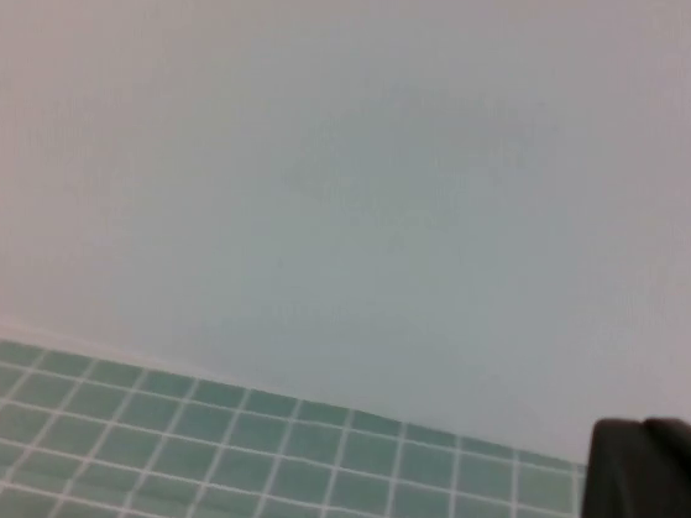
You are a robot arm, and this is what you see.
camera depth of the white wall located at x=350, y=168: 55.6 centimetres.
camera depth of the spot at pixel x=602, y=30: 47.9 centimetres.
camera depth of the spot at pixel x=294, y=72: 53.0 centimetres.
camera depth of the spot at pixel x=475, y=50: 50.1 centimetres.
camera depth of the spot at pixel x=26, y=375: 65.9 centimetres.
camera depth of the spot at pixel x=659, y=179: 51.7 centimetres.
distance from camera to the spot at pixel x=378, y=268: 59.3 centimetres.
